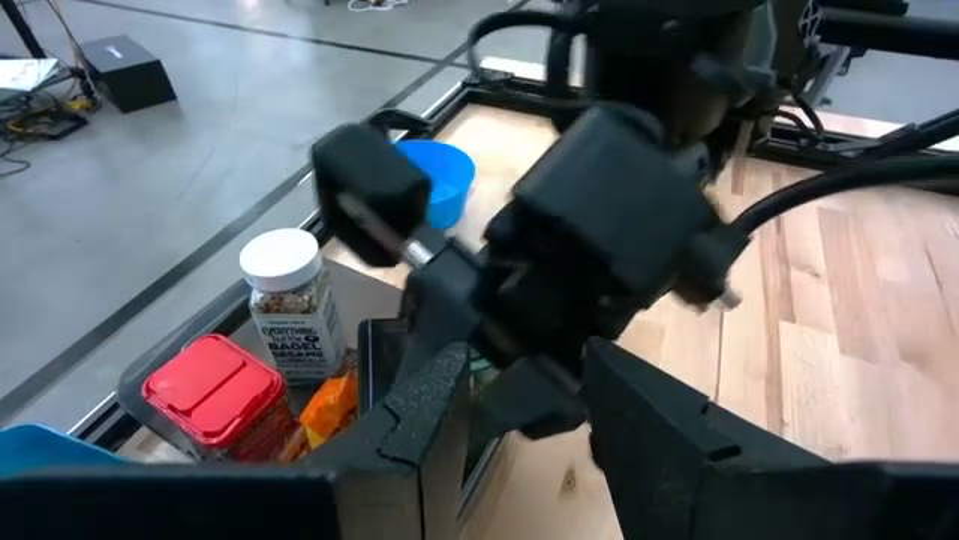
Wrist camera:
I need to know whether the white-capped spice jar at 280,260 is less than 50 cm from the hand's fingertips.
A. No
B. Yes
B
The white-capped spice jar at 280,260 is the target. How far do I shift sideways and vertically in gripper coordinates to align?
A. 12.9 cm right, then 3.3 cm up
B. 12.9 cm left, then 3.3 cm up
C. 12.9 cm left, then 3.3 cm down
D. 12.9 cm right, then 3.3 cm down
C
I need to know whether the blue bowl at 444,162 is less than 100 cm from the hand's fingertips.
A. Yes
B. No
A
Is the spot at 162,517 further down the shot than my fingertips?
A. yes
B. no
A
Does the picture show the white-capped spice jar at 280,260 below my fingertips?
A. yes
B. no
B
